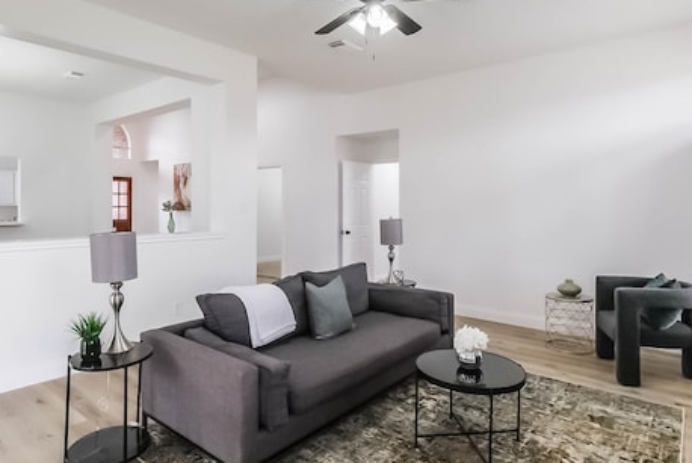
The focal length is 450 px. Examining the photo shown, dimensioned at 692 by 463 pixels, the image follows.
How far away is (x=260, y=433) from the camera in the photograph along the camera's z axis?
7.18ft

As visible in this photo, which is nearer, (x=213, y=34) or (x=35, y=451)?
(x=35, y=451)

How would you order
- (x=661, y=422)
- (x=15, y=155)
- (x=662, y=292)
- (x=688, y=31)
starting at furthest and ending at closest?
1. (x=15, y=155)
2. (x=688, y=31)
3. (x=662, y=292)
4. (x=661, y=422)

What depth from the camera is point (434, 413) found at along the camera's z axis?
300cm

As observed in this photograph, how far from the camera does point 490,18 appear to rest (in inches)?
152

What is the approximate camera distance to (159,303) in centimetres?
424

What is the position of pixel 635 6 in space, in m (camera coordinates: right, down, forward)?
(2.39, -1.86, 3.70)

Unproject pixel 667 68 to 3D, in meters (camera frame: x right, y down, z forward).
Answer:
(2.98, -1.52, 4.20)

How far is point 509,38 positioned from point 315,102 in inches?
132

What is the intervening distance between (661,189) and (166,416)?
15.0 ft

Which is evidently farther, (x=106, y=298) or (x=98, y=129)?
(x=98, y=129)

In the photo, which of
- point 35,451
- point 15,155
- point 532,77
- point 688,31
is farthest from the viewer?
point 15,155

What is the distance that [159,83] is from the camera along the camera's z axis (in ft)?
18.5

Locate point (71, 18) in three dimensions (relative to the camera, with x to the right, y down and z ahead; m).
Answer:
(-2.17, -1.68, 3.35)

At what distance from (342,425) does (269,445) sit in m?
0.69

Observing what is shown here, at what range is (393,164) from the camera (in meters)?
8.01

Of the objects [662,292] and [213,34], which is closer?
[662,292]

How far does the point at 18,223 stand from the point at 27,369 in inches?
157

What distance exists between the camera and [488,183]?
5331 mm

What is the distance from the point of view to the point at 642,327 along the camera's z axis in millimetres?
3604

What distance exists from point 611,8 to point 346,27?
224 centimetres

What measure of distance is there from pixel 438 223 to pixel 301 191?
2.46 metres

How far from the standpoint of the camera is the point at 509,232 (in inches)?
205
